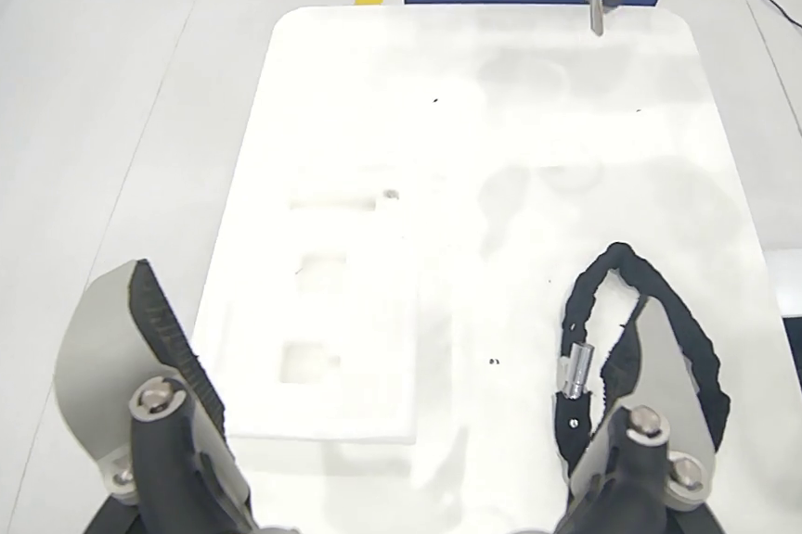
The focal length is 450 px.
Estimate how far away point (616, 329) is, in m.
0.434
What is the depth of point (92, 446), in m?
0.080
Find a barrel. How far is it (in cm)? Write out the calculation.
Pixel: (575, 374)
Opposite edges: (567, 397), (579, 343)
Size in pixels = √((579 - 567)² + (397 - 343)²) = 55 px
True size ≈ 4.8 cm
Depth = focal length · true size / size in pixels = 450 · 4.8 / 55 = 39.3 cm
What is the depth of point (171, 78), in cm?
145.9
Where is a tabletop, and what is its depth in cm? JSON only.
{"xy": [580, 151], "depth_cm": 52.7}
